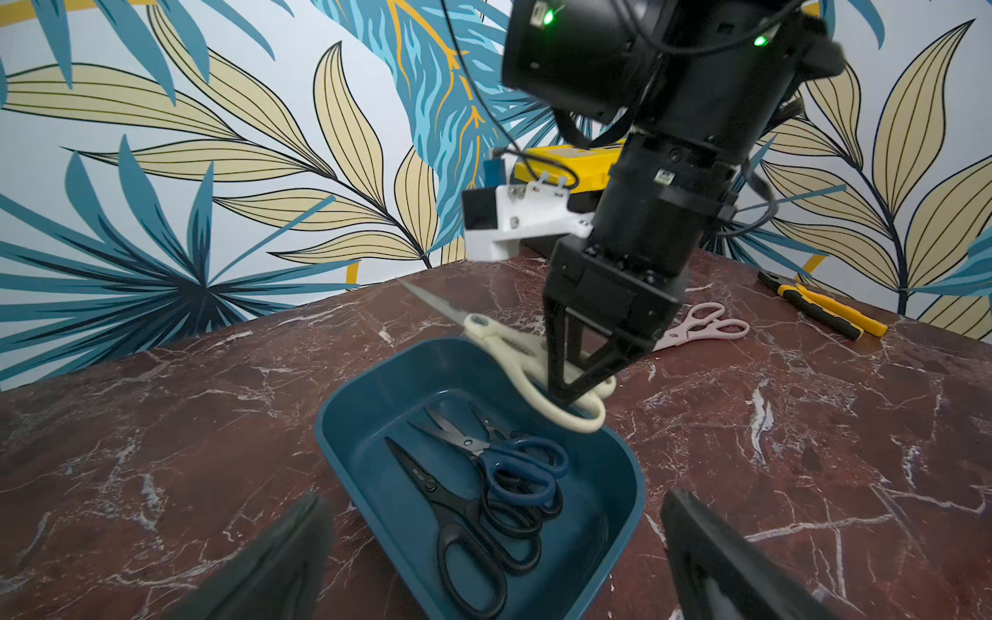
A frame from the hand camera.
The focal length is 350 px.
the teal storage box at 371,397 forward distance from tips along the gripper's axis (cm) ... 20.2
sideways alignment to the teal storage box at 371,397 (cm) ... left 12.0
